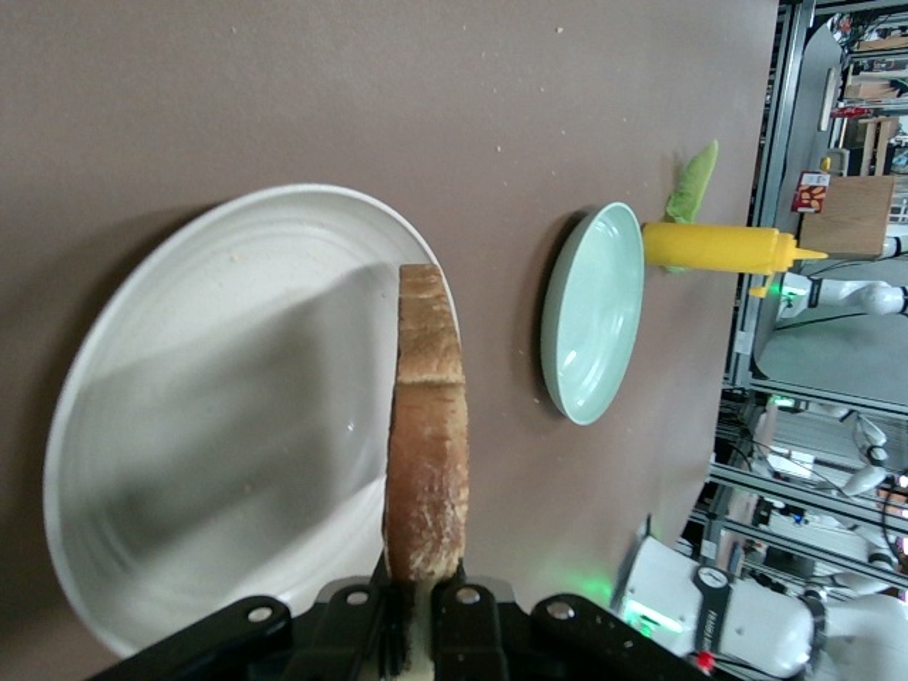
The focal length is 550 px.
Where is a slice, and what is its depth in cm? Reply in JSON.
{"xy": [427, 439], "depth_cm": 11.8}
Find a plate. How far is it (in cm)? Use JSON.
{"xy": [213, 453], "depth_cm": 21.0}
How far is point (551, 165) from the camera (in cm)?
41.9
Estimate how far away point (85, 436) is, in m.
0.166
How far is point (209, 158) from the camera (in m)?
0.202
